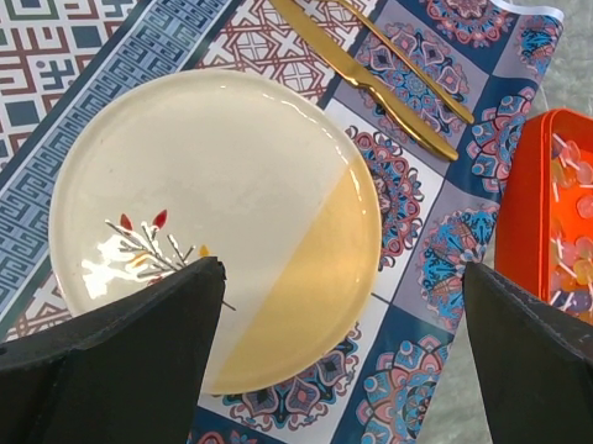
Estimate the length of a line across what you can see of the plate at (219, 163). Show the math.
True span ≈ 20.6 cm
Edges: (77, 140), (361, 308)
Span in pixels = √((361 - 77)² + (308 - 140)²) = 330 px
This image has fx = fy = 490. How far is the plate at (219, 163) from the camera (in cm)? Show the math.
Depth = focal length · true span / span in pixels = 490 · 20.6 / 330 = 30.6 cm
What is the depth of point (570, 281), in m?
0.434
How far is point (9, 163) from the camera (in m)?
0.271
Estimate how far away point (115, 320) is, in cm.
9.3
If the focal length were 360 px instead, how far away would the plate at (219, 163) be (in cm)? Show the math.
Depth = focal length · true span / span in pixels = 360 · 20.6 / 330 = 22.5 cm
